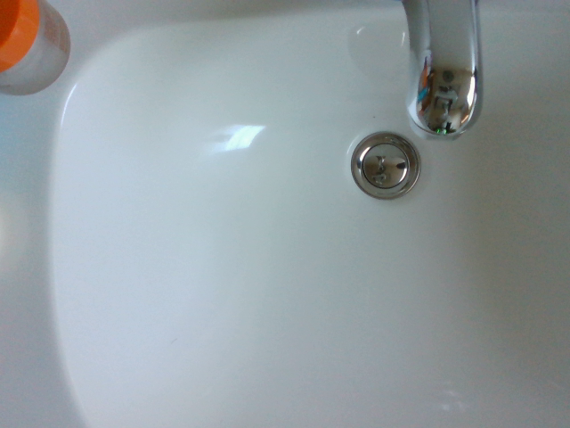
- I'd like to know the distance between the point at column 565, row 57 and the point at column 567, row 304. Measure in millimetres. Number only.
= 140
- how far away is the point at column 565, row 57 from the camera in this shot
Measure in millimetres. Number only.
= 306
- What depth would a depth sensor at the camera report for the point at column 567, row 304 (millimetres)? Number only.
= 312
